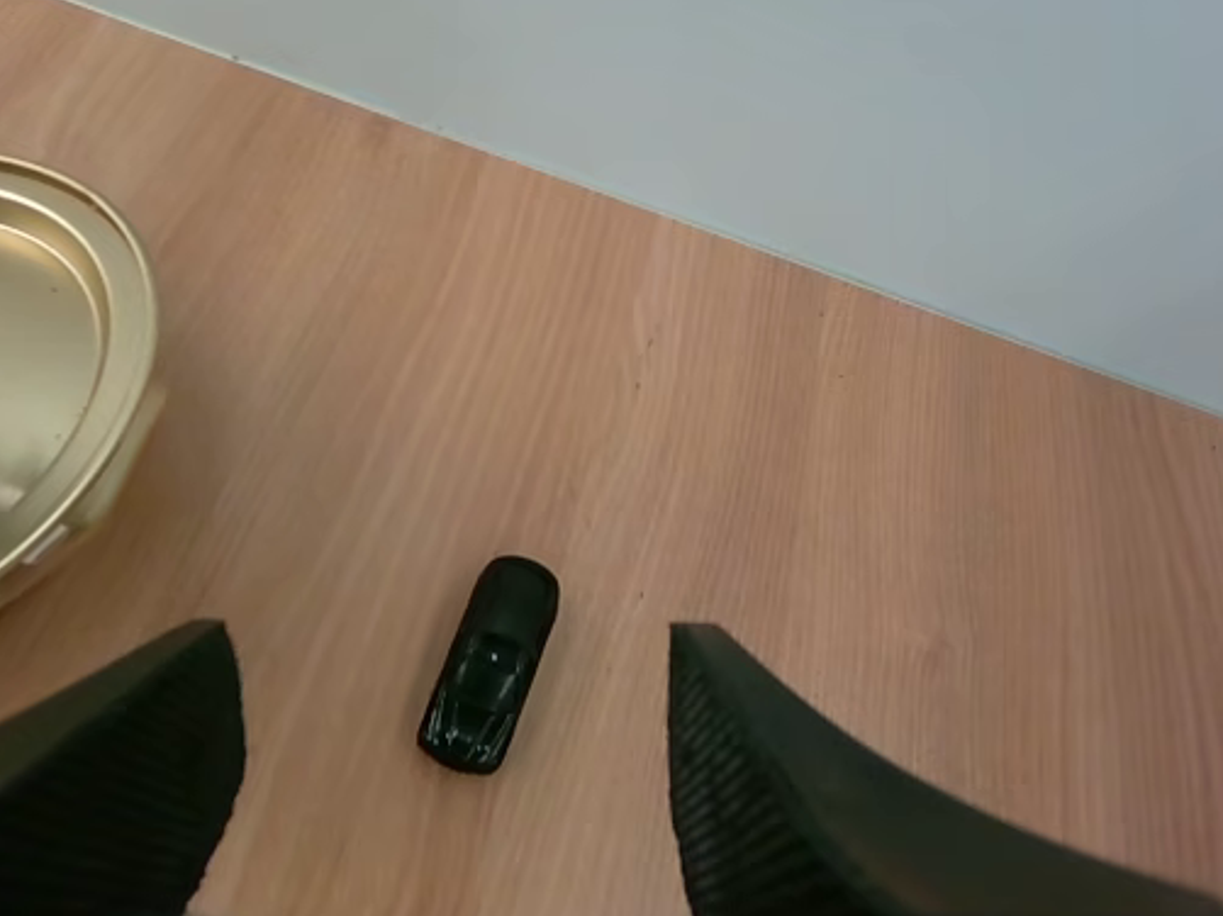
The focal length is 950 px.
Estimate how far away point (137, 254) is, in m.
0.262
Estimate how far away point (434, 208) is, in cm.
40.4
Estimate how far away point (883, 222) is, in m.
0.408
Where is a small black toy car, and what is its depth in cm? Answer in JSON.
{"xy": [498, 644], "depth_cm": 29.1}
